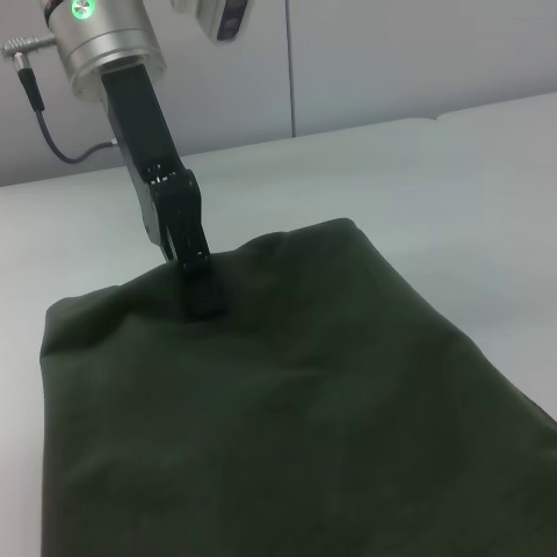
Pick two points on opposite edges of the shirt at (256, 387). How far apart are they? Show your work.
Physical span ≈ 25.2 cm
Endpoints: (44, 387), (515, 387)
Apparent span = 515 - 44 = 471 px
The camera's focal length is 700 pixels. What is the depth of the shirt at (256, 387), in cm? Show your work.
Depth = focal length * physical span / apparent span = 700 * 25.2 / 471 = 37.5 cm
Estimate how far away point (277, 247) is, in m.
0.495
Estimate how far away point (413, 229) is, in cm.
55.8
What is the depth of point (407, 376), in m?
0.376
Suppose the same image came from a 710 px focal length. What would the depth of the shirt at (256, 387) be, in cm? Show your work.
Depth = focal length * physical span / apparent span = 710 * 25.2 / 471 = 38.0 cm
